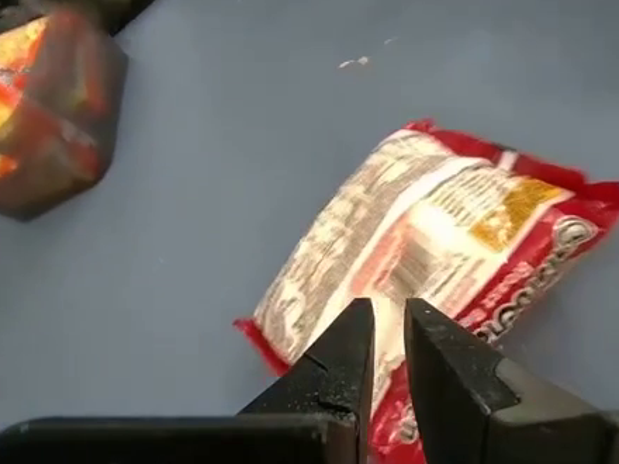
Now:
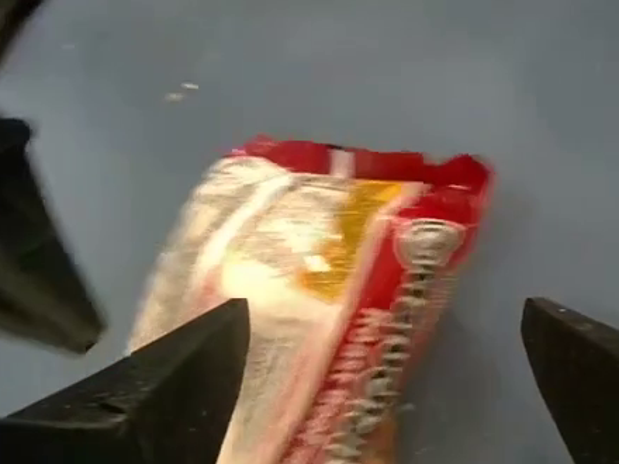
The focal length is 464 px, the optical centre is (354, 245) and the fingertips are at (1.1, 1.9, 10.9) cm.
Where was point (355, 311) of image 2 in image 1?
[511, 263]
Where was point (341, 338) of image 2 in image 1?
[500, 280]
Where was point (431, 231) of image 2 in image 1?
[577, 225]
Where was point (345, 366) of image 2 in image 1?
[493, 296]
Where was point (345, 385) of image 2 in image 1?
[487, 310]
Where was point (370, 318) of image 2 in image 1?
[523, 269]
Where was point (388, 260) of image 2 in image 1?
[544, 237]
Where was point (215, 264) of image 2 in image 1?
[411, 204]
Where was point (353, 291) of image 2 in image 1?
[514, 250]
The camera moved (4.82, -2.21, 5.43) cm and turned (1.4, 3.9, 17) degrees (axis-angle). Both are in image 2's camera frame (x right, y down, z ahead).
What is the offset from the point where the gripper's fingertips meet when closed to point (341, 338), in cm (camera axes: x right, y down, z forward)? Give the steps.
Match in image 1: (500, 280)
Lens distortion: small
Corrected for the turn = (500, 280) rotated by (-1.4, -3.9, -17) degrees = (472, 252)
Parallax in x = 472 - 341 = 131 px
Pixels from centre = 472 - 354 = 118 px
Depth = (focal length × move right - pixels from centre × move ahead) / parallax = (464 × 4.82 - 118 × 5.43) / 131 = (2236.48 - 640.74) / 131 = 1595.74 / 131 = 12.2 cm
Right of the camera = (x - centre x) × depth / focal length = (341 - 354) × 12.2 / 464 = -0.3 cm
Down from the camera = (y - centre y) × depth / focal length = (338 - 245) × 12.2 / 464 = 2.4 cm
Offset = (right, down, depth) - fingertips = (-0.3, 2.4, 12.2) - (1.1, 1.9, 10.9) = (-1.4, 0.5, 1.3) cm
Between the fingers? maybe
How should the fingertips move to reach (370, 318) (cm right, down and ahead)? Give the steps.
Match in image 1: (523, 269)
Lens distortion: small
Corrected for the turn = (523, 269) rotated by (-1.4, -3.9, -17) degrees = (490, 235)
Parallax in x = 490 - 370 = 120 px
Pixels from centre = 490 - 354 = 136 px
Depth = (focal length × move right - pixels from centre × move ahead) / parallax = (464 × 4.82 - 136 × 5.43) / 120 = (2236.48 - 738.48) / 120 = 1498 / 120 = 12.5 cm
Right of the camera = (x - centre x) × depth / focal length = (370 - 354) × 12.5 / 464 = 0.4 cm
Down from the camera = (y - centre y) × depth / focal length = (318 - 245) × 12.5 / 464 = 2.0 cm
Offset = (right, down, depth) - fingertips = (0.4, 2.0, 12.5) - (1.1, 1.9, 10.9) = (-0.7, 0.1, 1.6) cm
Between the fingers? maybe
